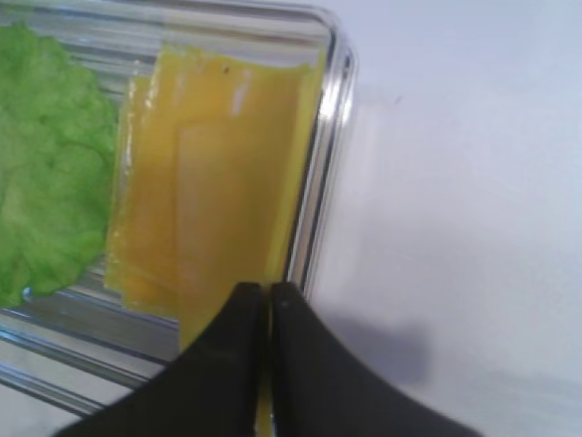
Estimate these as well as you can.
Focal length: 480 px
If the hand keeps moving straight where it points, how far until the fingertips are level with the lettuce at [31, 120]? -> 3.9 inches
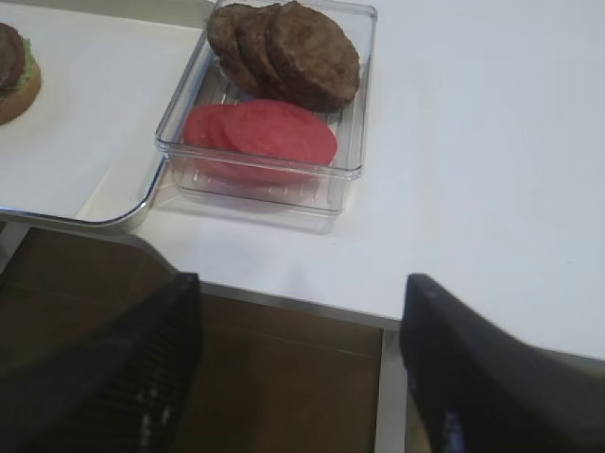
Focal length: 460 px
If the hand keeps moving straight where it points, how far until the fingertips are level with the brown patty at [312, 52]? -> 11.1 inches
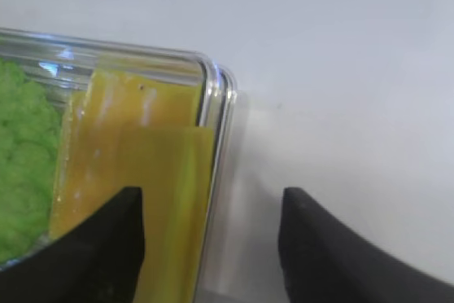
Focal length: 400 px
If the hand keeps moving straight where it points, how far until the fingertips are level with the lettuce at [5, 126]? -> 3.7 inches
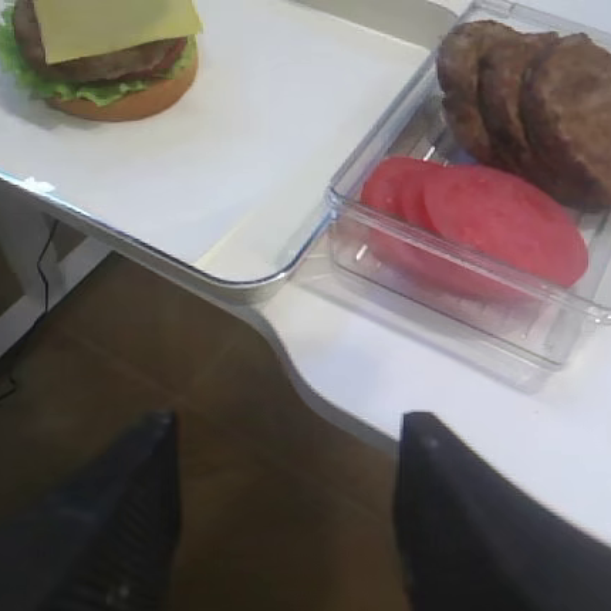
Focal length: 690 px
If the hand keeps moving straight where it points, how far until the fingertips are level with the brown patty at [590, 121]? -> 10.2 inches
